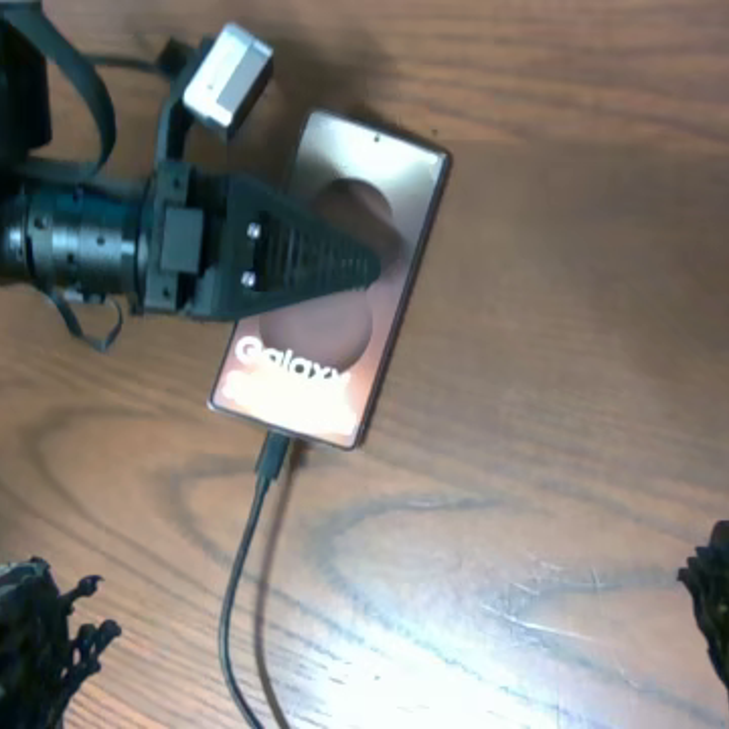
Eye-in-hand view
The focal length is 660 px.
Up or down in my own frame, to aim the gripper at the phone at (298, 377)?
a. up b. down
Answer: b
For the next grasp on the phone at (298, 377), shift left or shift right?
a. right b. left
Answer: b
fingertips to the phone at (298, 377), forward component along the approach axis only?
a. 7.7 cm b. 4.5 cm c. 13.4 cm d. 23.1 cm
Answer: d
